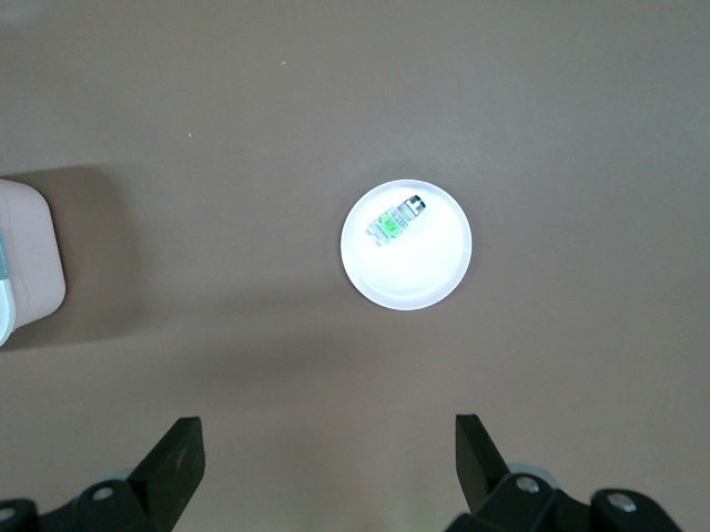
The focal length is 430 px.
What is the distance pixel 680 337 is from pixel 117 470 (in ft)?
2.907

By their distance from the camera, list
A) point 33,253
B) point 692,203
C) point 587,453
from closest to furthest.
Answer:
point 33,253, point 692,203, point 587,453

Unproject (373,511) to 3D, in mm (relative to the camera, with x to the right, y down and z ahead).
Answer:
(25, 384, 671)

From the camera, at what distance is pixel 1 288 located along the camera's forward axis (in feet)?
1.606

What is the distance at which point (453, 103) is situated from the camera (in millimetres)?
599

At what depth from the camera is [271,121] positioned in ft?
1.989

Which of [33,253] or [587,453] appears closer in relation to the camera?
[33,253]

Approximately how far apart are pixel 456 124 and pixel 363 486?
1.841 feet

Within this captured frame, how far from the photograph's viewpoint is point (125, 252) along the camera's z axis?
0.632m

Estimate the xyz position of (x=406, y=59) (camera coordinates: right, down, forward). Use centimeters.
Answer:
(6.8, -29.0, 59.3)

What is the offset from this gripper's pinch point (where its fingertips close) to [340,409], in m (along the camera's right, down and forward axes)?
(-0.016, 0.156, 0.489)

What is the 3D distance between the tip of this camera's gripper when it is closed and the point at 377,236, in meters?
0.457

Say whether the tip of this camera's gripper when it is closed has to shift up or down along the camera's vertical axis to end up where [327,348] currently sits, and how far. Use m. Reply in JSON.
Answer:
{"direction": "down", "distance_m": 0.061}

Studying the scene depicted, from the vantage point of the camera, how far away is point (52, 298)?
0.599 m

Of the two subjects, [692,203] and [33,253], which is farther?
[692,203]

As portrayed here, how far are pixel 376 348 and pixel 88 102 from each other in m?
0.548

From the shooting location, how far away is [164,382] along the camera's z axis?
2.143ft

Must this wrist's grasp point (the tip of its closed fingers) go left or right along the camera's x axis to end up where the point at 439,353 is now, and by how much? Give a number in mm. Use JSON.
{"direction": "right", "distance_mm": 133}

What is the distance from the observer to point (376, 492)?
667mm

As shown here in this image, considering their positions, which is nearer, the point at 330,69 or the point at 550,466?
the point at 330,69

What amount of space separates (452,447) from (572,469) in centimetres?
19.1

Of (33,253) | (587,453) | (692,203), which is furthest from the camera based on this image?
(587,453)

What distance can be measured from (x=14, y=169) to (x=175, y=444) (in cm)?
69.3

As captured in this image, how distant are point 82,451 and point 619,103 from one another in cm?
95.5

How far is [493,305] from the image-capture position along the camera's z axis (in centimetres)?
63.0

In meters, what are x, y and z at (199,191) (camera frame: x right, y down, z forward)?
(-0.229, -0.111, 0.620)

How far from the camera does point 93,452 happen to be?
0.668m
